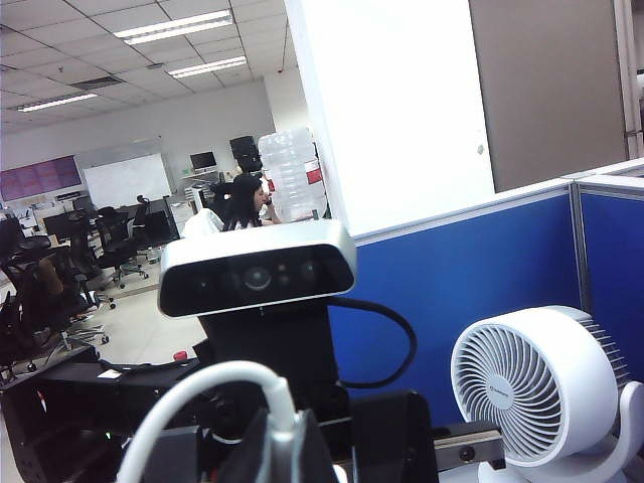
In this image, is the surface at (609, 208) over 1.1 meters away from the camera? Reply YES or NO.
NO
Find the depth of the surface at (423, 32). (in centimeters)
around 164.3 centimeters
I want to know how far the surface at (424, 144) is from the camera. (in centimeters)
around 170.8 centimeters
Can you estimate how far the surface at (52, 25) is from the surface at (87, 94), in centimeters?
around 147.2 centimeters
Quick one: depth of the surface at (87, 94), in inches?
around 186.0 inches
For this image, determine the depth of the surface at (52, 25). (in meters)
around 3.330 meters
